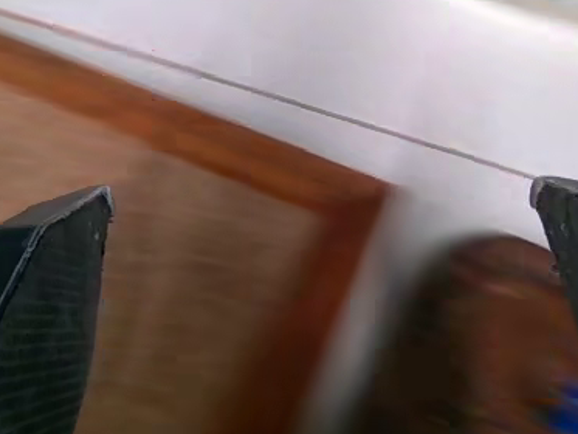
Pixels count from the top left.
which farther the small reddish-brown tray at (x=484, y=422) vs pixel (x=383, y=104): Pixel (x=383, y=104)
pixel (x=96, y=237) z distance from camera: 9.5 centimetres
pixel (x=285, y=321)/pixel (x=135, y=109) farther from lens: Pixel (x=135, y=109)
